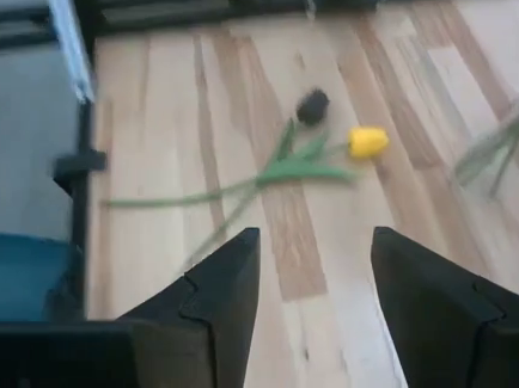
distance from fingertips to the yellow tulip @ [367, 141] in centimeters?
Answer: About 33.8 cm.
I need the approach-axis distance from the fingertips to the green leaf @ [309, 153]. [centimeters]
Answer: The green leaf @ [309, 153] is 33.1 cm ahead.
